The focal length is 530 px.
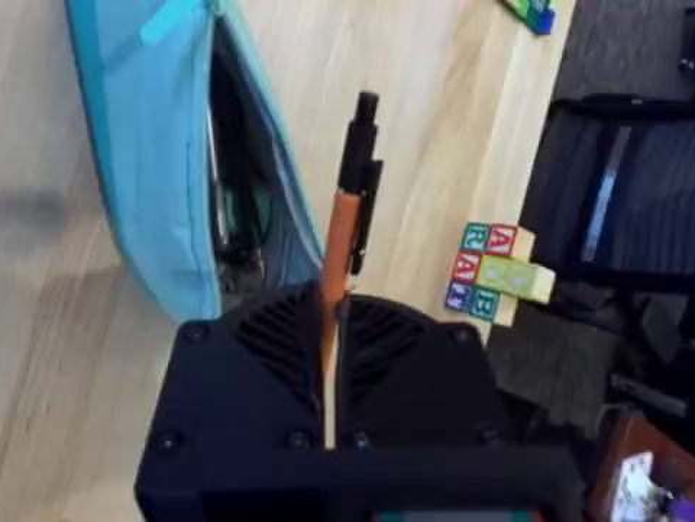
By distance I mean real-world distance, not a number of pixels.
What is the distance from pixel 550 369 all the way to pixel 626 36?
4.973ft

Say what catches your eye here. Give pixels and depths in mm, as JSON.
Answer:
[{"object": "black chair", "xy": [666, 189], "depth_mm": 1211}]

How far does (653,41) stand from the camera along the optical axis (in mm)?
2536

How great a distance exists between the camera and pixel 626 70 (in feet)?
7.915

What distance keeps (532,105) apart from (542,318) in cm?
194.2

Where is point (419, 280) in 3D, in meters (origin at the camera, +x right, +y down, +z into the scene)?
(0.068, 0.019, 0.511)

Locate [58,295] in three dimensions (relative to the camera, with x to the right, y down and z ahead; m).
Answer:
(-0.171, 0.020, 0.307)

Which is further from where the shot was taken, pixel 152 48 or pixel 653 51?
pixel 653 51

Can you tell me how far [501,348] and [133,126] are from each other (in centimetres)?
210.3

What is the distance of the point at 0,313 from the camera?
0.289m

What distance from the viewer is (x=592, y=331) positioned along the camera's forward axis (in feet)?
8.836

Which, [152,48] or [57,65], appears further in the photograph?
[57,65]

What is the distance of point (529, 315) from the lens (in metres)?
2.289

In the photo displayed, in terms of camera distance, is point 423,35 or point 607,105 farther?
point 607,105

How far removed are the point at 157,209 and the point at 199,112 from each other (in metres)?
0.057

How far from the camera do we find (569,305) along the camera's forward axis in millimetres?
1427

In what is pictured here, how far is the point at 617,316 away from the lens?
4.648 ft

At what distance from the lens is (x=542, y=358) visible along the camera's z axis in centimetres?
241.9
